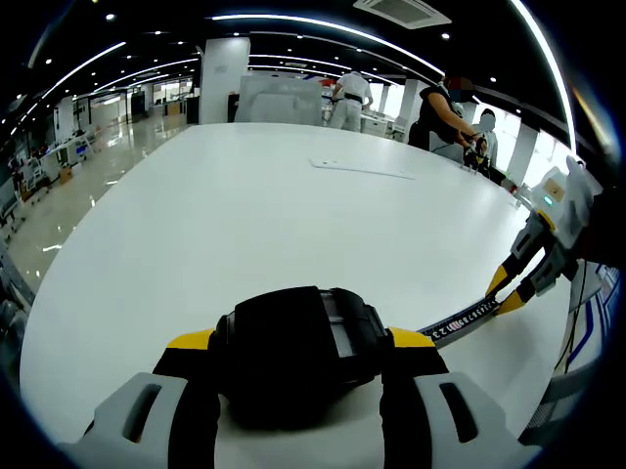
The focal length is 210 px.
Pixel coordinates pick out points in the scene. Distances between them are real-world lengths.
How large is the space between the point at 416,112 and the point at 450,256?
623.3 cm

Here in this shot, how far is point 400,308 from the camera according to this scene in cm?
18.4

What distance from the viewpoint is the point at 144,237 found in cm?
20.3

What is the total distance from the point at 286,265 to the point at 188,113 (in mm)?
5808

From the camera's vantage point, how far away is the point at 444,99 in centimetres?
94.7

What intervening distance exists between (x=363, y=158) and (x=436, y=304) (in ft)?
1.607

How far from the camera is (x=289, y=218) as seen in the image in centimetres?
27.3

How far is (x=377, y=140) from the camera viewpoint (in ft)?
2.988

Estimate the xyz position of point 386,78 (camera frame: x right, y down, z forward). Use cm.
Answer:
(252.8, -521.0, 492.0)

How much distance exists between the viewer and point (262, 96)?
0.867 meters

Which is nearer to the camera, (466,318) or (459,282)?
(466,318)

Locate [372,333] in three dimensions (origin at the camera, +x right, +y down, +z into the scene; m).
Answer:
(0.025, 0.038, 0.073)

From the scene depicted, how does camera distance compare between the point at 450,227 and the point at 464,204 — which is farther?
the point at 464,204

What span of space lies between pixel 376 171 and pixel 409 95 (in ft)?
20.730

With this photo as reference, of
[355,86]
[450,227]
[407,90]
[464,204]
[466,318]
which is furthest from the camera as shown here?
[407,90]

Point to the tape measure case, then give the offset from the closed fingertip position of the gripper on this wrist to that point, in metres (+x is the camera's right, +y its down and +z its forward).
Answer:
(298, 366), offset (-0.007, -0.014, -0.055)

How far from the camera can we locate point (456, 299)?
0.647ft

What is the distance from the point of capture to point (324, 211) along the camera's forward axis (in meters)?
0.299
